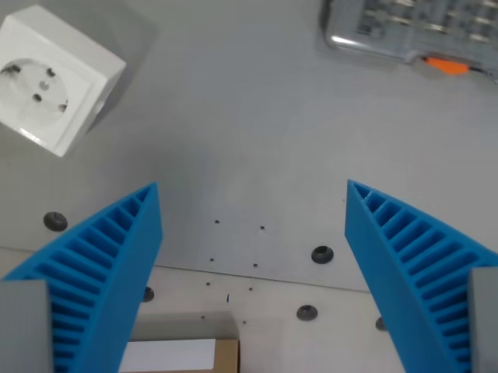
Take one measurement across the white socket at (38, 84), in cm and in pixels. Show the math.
Physical size ~ 7.3 cm
Edge pixels: (11, 128), (75, 29)
Size in pixels = sqrt((75 - 11)**2 + (128 - 29)**2) = 118 px
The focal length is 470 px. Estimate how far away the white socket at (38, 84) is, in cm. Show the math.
Distance from the camera = focal length * physical size / size in pixels = 470 * 7.3 / 118 = 29.1 cm
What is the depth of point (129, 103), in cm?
32.3
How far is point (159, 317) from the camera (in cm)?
40.6
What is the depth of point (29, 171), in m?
0.345
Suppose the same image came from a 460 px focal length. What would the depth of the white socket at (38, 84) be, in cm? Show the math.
Distance from the camera = focal length * physical size / size in pixels = 460 * 7.3 / 118 = 28.5 cm
